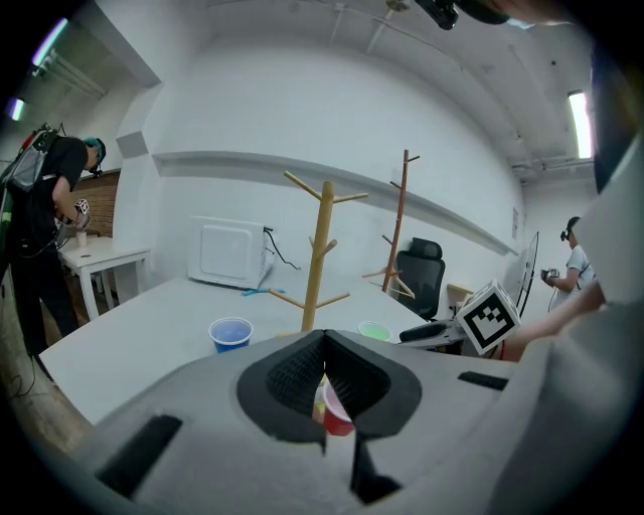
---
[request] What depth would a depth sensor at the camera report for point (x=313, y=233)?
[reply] 1127 mm
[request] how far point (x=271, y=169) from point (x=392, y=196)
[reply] 1021 mm
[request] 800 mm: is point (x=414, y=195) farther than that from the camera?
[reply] Yes
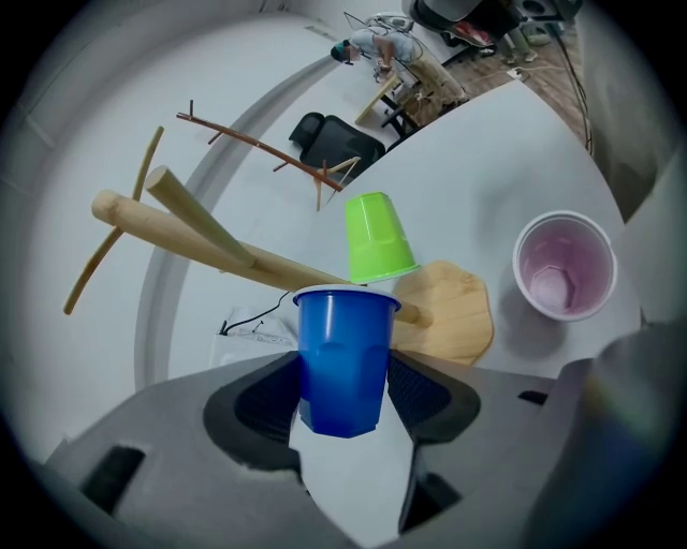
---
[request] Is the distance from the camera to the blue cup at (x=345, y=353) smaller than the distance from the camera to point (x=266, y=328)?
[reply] Yes
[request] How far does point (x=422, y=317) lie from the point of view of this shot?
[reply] 169 mm
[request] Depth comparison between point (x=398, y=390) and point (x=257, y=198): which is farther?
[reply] Point (x=257, y=198)
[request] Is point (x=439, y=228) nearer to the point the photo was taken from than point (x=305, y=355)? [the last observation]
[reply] No
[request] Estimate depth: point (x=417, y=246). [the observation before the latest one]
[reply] 1220 mm
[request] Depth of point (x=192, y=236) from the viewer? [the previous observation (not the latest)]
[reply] 461 mm
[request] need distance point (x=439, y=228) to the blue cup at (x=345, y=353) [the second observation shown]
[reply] 237 mm
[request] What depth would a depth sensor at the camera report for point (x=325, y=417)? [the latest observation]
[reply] 69 mm
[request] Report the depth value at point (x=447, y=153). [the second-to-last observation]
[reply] 1097 mm
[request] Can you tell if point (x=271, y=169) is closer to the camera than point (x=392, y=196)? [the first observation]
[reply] Yes
